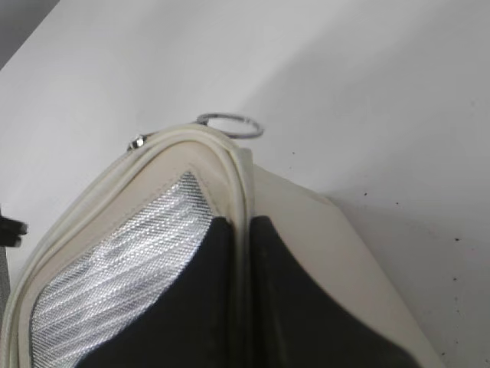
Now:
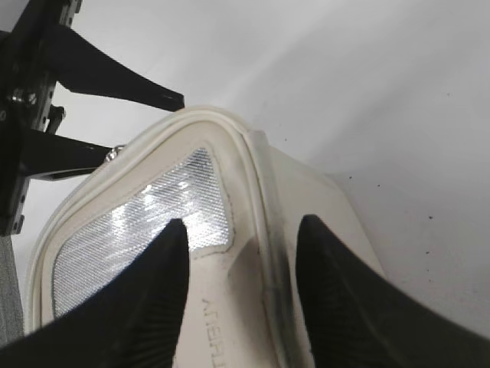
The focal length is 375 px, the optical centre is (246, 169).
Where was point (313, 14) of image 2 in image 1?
[313, 24]
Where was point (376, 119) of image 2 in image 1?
[385, 134]
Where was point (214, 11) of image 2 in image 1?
[210, 25]
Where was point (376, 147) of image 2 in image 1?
[386, 164]
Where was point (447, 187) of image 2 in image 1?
[467, 207]
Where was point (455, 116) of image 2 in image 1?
[473, 129]
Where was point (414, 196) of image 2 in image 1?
[431, 218]
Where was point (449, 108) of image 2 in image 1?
[465, 121]
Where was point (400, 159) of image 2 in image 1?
[414, 177]
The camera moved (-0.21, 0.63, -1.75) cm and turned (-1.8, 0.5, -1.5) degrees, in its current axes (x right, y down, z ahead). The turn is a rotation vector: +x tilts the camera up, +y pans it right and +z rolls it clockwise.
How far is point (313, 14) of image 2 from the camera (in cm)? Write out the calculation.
Same point in image 1: (313, 24)
Lens distortion: small
Corrected for the turn = (313, 24) rotated by (1.8, -0.5, 1.5) degrees = (314, 12)
Disparity in y = 12 − 14 = -2 px, too small to triangulate
Depth by eye ≈ 27.4 cm
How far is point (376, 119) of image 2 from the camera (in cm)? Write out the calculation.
Same point in image 1: (385, 134)
Lens distortion: small
Corrected for the turn = (385, 134) rotated by (1.8, -0.5, 1.5) degrees = (383, 126)
Disparity in x = 383 − 376 = 7 px, too small to triangulate
Depth by eye ≈ 23.9 cm
